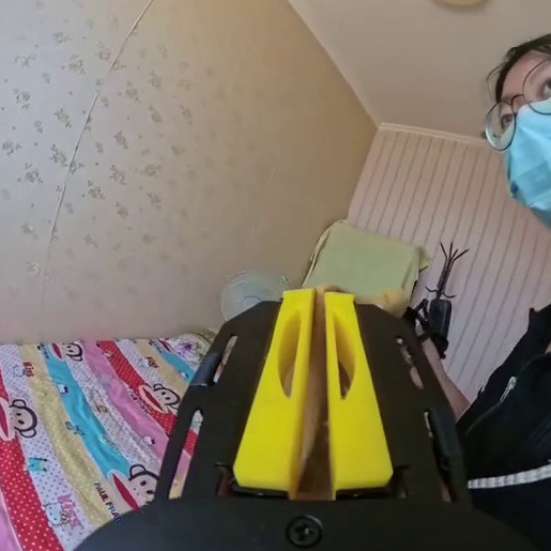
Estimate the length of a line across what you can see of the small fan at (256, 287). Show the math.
Physical span ~ 35.6 cm
Edge pixels: (221, 301), (285, 277)
Apparent span = sqrt((285 - 221)**2 + (301 - 277)**2) = 68 px
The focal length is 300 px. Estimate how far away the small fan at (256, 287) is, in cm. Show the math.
Depth = focal length * physical span / apparent span = 300 * 35.6 / 68 = 157.1 cm
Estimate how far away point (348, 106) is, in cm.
223.6
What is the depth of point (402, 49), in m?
1.56
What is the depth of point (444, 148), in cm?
252.7
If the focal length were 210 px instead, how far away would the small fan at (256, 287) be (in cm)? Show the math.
Depth = focal length * physical span / apparent span = 210 * 35.6 / 68 = 109.9 cm
